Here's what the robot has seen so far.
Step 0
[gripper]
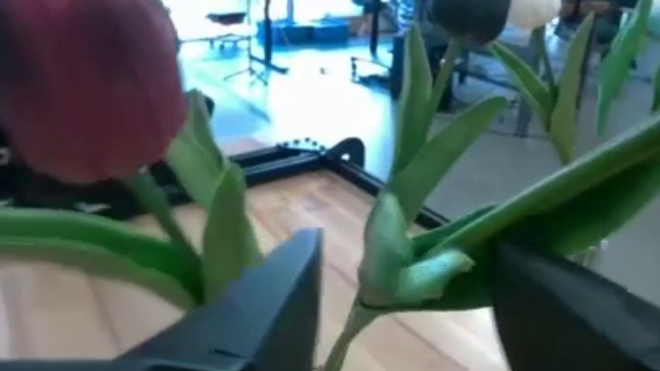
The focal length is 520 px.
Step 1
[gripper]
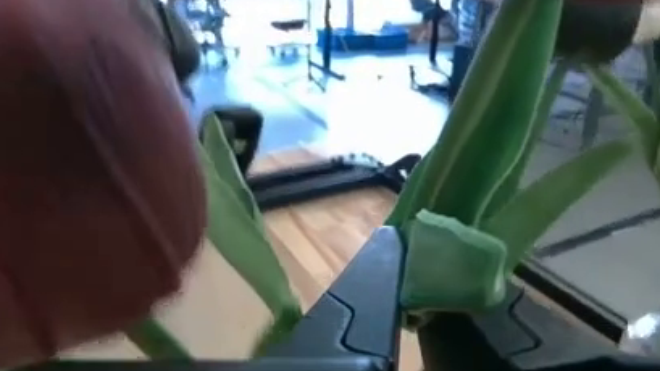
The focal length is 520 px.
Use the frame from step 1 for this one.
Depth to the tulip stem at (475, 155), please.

10.7 cm

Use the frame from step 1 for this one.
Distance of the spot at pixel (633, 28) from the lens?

14.1 cm

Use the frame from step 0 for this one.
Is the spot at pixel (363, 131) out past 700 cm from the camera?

no

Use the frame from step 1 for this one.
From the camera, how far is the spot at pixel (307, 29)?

485.7 cm

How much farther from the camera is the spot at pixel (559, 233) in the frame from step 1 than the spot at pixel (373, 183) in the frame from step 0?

153.3 cm

